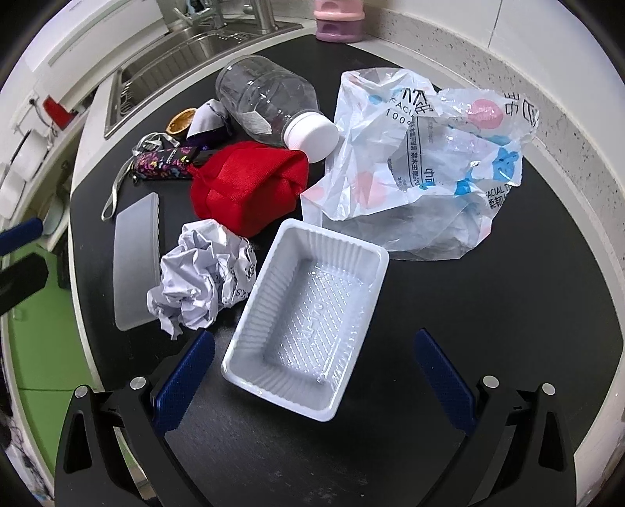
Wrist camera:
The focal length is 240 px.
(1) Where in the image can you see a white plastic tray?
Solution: (308, 324)
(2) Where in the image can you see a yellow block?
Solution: I can't find the yellow block in this picture.
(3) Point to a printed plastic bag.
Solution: (430, 167)
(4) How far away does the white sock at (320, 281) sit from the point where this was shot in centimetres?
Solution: I don't see a white sock.
